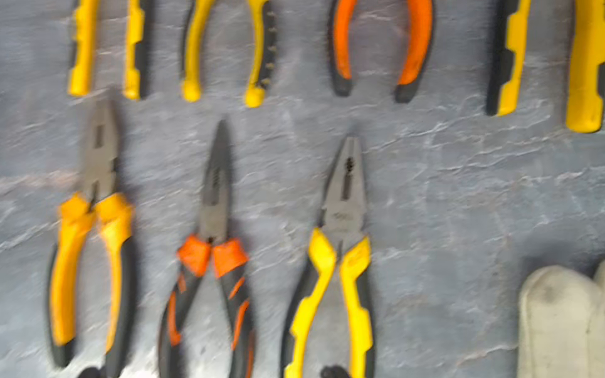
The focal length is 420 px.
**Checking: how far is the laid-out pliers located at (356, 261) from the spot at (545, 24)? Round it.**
Looks like 16 centimetres.

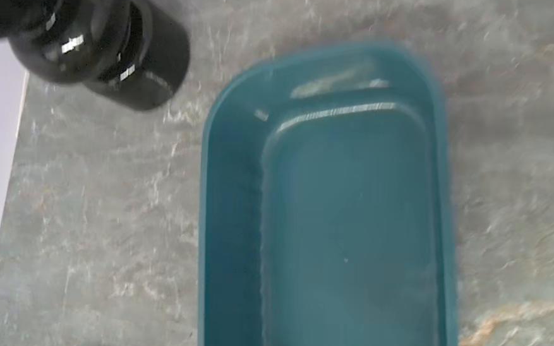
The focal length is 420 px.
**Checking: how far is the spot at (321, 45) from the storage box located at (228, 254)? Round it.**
Looks like 17 centimetres.

